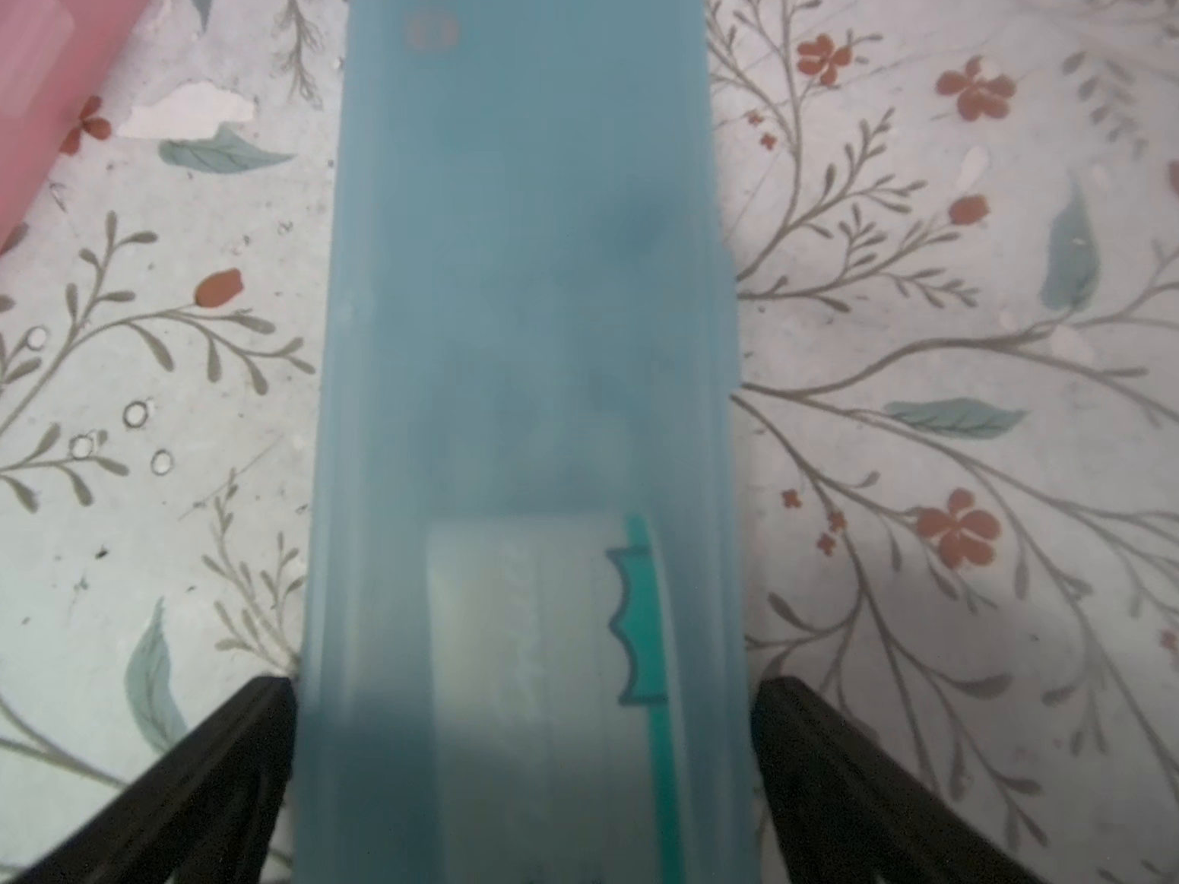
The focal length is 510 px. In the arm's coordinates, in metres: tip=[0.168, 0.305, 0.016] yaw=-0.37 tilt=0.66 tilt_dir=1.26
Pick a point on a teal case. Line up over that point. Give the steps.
Teal case: pixel (531, 369)
Where the gripper would land: (526, 703)
Offset right in the image ≈ 0.000 m
Offset up in the image ≈ 0.063 m
Image right, in the arm's axes = (cos(yaw), sin(yaw)) = (cos(-0.37), sin(-0.37)) = (0.932, -0.362)
Image up, in the arm's axes = (-sin(yaw), cos(yaw)) = (0.362, 0.932)
Move = offset right * image right + offset up * image up = 0.000 * (0.932, -0.362) + 0.063 * (0.362, 0.932) = (0.023, 0.059) m
New position = tip + move = (0.168, 0.305) + (0.023, 0.059) = (0.191, 0.364) m
Length of the move = sqrt(0.023^2 + 0.059^2) = 0.063 m
Lined up to begin with (within 0.02 m)? 0.063 >= 0.02, so no
